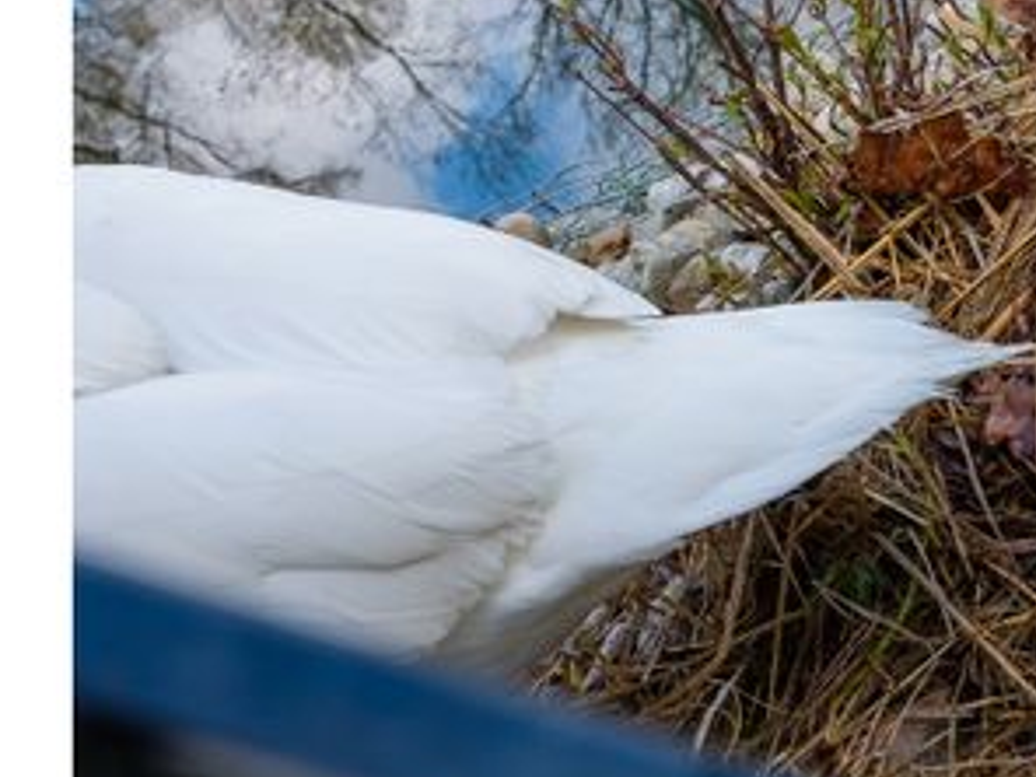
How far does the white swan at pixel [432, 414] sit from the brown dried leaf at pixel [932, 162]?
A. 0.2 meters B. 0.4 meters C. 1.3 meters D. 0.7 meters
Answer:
B
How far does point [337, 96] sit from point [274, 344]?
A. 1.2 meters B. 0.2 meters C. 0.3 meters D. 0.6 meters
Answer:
D
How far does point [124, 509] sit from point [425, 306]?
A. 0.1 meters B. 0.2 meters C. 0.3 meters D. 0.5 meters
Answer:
B
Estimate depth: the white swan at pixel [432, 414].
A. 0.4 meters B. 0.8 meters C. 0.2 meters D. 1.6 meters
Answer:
D
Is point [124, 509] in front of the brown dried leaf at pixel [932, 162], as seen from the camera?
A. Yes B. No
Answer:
A
